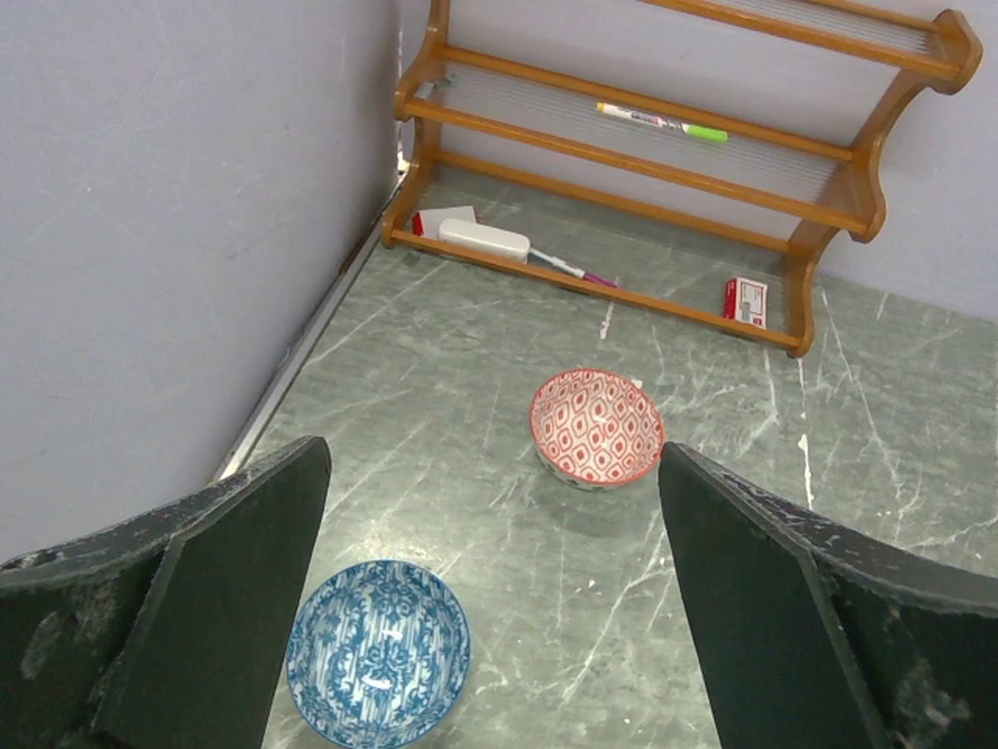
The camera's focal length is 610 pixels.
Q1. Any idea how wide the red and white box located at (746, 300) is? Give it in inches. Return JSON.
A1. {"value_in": 1.8}

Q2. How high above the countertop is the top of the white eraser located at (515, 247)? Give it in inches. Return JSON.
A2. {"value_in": 1.5}

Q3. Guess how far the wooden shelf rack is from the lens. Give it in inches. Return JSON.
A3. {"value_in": 26.9}

